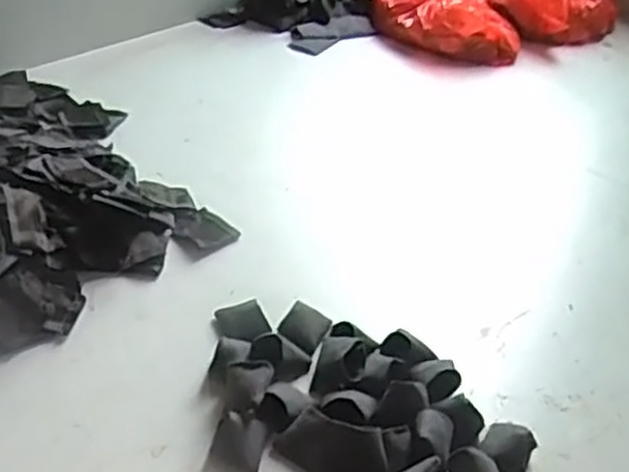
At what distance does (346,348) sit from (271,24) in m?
0.68

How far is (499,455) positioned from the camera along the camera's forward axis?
0.52 meters

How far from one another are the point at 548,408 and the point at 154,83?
1.995 feet

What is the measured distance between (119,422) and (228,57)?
1.983 ft

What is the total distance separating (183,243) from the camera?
0.69m

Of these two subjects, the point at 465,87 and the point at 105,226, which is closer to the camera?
the point at 105,226

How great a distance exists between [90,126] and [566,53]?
0.74m

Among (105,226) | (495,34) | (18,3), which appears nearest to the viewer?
(105,226)

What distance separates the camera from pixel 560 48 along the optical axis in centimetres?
117.4

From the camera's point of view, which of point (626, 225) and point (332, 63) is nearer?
point (626, 225)

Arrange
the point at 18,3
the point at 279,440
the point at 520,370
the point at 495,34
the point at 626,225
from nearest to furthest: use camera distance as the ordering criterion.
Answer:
the point at 279,440, the point at 520,370, the point at 626,225, the point at 18,3, the point at 495,34

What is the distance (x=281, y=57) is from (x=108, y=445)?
647mm

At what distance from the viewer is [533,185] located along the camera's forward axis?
2.662 ft

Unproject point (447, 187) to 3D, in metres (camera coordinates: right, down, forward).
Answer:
(0.143, -0.052, 0.797)

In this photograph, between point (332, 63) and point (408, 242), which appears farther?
point (332, 63)

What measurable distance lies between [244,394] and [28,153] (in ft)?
1.04

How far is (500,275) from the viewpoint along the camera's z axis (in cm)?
68.4

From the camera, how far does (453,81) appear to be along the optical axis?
3.382 ft

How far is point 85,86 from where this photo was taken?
897 millimetres

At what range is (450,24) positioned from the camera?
105.5 cm

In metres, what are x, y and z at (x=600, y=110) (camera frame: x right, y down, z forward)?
(0.386, -0.170, 0.994)

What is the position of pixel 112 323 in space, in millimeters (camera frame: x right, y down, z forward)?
(-161, 69, 600)

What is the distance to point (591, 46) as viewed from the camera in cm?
117.2
